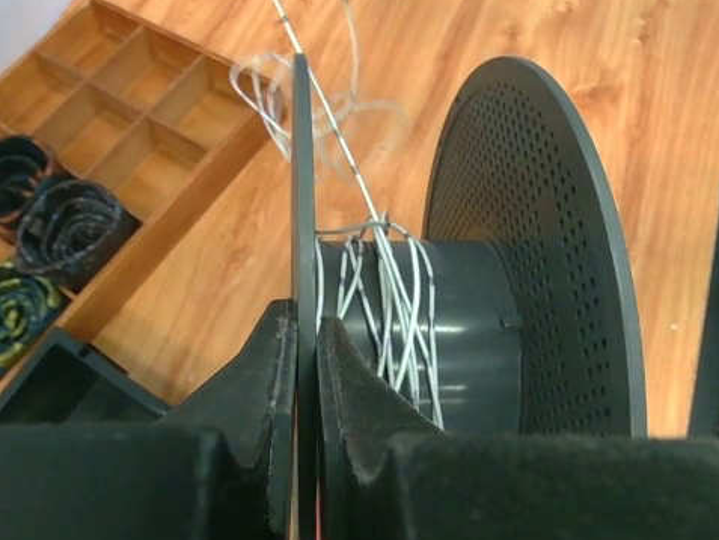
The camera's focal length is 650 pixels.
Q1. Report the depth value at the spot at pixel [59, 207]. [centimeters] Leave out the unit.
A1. 52.9

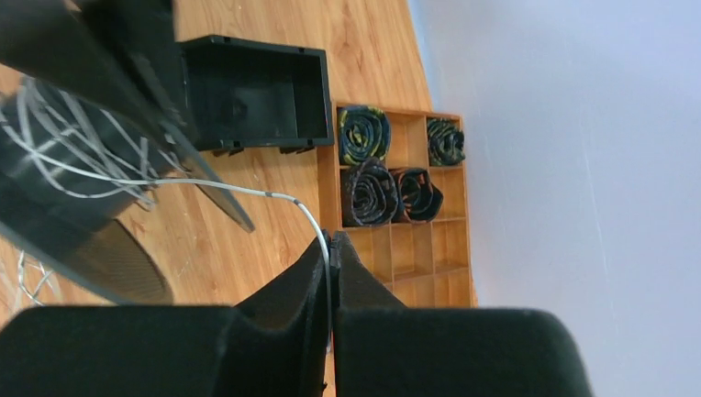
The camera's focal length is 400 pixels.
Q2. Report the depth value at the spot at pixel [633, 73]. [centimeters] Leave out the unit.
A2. 45.9

